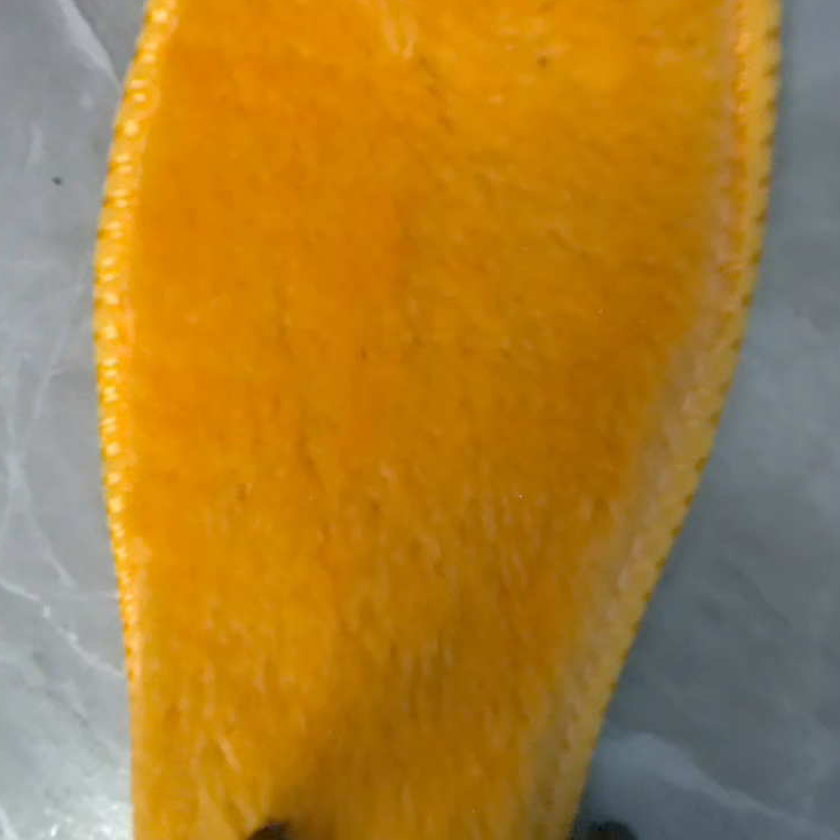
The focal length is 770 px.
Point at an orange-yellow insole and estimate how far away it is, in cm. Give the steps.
Pixel: (429, 243)
Edges: (104, 411), (703, 459)
Apparent size = sqrt((703 - 104)**2 + (459 - 411)**2) = 601 px
Actual size ~ 7.6 cm
Depth = focal length * actual size / apparent size = 770 * 7.6 / 601 = 9.7 cm
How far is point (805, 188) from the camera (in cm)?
9.1
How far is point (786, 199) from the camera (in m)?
0.092
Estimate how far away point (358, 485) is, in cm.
9.5
